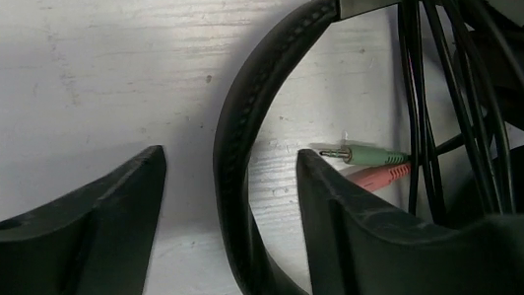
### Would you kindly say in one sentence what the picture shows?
It shows a gripper's dark fingers on either side of a black curved band on a light surface, with cables and coloured plugs nearby.

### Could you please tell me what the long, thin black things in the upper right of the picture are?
Black cables

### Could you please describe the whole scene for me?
A curved black padded band, which looks like part of a headset, lies on a pale wood-grain surface. To the right are several black cables and two audio plugs, one green and one pink. The two dark, blurry fingers of a gripper reach in from the bottom of the view.

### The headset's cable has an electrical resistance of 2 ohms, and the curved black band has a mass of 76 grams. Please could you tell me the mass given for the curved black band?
76 grams

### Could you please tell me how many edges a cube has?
12 edges

